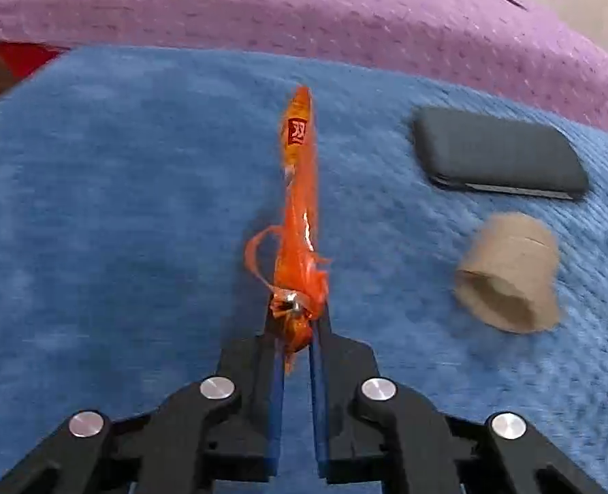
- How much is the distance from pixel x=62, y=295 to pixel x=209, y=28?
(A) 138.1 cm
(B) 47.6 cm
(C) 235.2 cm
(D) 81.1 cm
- (D) 81.1 cm
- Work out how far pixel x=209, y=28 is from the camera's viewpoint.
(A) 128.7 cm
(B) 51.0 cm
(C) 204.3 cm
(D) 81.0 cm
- (D) 81.0 cm
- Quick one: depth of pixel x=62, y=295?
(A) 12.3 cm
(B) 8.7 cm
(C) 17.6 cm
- (C) 17.6 cm
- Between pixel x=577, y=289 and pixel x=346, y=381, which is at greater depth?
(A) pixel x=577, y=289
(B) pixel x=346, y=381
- (A) pixel x=577, y=289
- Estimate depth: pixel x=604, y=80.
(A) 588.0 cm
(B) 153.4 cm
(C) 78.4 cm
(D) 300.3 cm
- (C) 78.4 cm
